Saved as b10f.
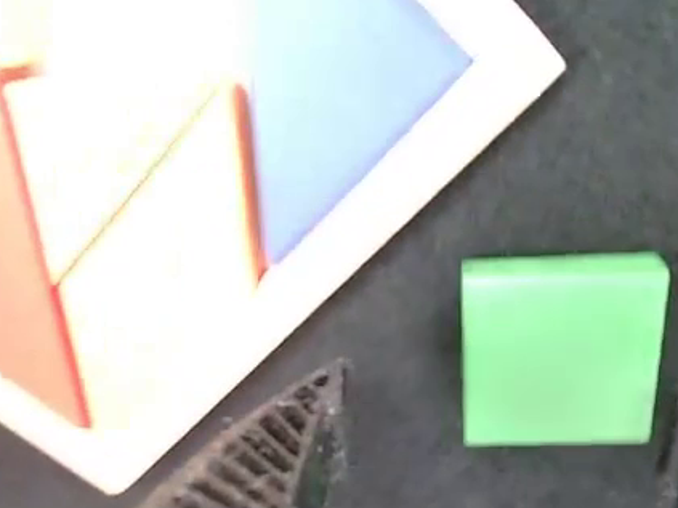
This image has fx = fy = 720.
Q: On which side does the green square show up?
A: right
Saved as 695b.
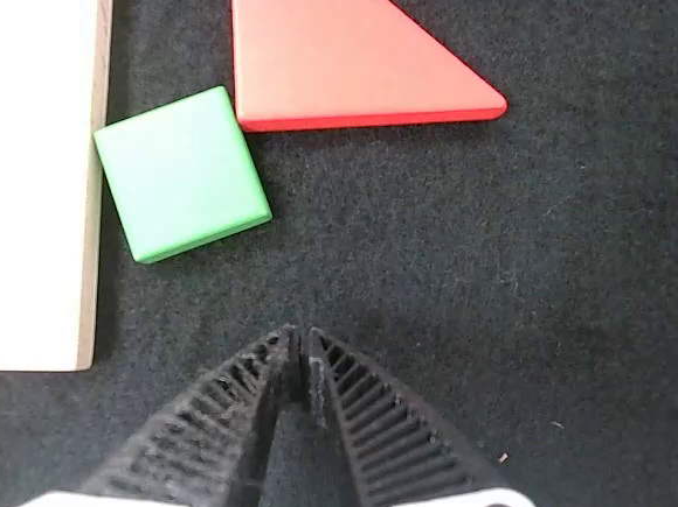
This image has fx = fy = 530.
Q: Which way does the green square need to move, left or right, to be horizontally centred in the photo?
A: right
